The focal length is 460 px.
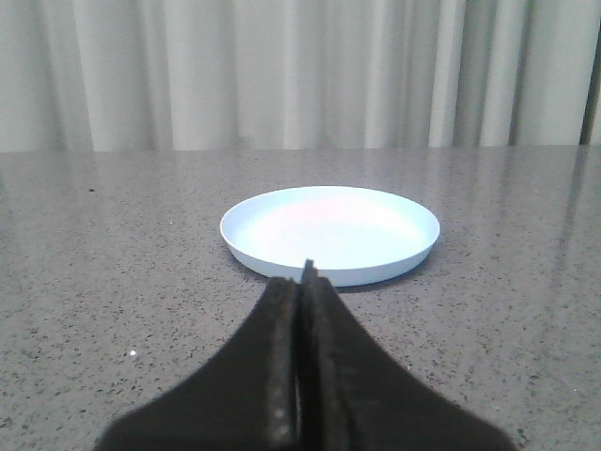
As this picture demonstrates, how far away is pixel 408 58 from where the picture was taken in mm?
717

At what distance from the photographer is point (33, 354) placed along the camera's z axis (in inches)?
10.26

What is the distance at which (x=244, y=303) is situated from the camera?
0.306 m

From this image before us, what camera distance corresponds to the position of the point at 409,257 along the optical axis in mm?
323

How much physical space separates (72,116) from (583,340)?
74.8cm

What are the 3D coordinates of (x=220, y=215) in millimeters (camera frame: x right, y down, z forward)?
(-82, 11, 466)

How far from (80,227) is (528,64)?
27.15 inches

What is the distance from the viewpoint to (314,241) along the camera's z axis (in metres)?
0.400

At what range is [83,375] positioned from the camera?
24.4cm

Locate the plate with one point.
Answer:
[330, 235]

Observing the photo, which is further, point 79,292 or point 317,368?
point 79,292

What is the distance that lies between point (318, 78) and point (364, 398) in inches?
27.19

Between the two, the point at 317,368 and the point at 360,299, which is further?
the point at 360,299

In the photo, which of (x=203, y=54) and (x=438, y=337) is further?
(x=203, y=54)

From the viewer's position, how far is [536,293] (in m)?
0.313

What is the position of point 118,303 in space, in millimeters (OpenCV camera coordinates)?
(-122, 66, 310)

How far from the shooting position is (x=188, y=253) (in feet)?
1.255

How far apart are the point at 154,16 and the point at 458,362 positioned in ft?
2.127
